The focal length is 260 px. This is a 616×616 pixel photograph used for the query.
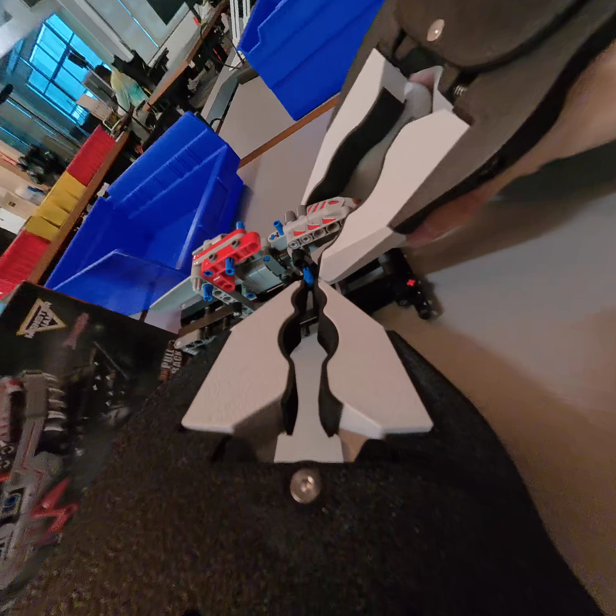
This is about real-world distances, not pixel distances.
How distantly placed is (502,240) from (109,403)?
0.309 m

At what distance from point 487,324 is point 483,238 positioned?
56 millimetres

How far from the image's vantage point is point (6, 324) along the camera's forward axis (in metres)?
0.175

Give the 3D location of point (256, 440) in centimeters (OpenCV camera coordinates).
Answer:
(-1.4, 3.5, 6.9)

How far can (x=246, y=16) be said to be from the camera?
2.626 feet

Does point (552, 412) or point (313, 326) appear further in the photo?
point (313, 326)

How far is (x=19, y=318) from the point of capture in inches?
7.12

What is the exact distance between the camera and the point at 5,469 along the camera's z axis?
164 millimetres

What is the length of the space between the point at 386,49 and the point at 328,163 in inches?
1.94

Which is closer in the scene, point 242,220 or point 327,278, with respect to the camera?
point 327,278

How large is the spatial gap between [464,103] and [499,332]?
0.342ft

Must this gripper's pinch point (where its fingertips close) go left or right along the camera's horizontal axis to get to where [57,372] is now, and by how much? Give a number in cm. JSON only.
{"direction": "left", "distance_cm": 18.6}

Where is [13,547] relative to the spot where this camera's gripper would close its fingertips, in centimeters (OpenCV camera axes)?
(-18.5, 16.4, 0.9)

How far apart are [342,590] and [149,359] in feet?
0.852

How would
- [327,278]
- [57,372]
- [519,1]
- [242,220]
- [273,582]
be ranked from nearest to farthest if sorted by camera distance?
1. [273,582]
2. [519,1]
3. [327,278]
4. [57,372]
5. [242,220]

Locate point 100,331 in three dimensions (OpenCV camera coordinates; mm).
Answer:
(-175, 20, 218)

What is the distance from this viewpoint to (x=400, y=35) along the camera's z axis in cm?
10.7

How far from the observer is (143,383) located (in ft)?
0.782

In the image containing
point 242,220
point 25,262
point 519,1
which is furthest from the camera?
point 25,262

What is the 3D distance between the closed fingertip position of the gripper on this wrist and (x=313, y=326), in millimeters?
57

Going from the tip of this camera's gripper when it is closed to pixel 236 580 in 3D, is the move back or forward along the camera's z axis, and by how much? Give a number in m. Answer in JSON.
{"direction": "back", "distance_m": 0.113}

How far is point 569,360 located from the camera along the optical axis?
0.373 feet

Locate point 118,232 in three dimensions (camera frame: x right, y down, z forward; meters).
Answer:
(-0.348, -0.140, 0.475)

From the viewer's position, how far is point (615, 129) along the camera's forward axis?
8.9 centimetres

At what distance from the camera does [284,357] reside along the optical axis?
84 mm

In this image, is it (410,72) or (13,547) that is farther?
(13,547)

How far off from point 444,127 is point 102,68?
19.196ft
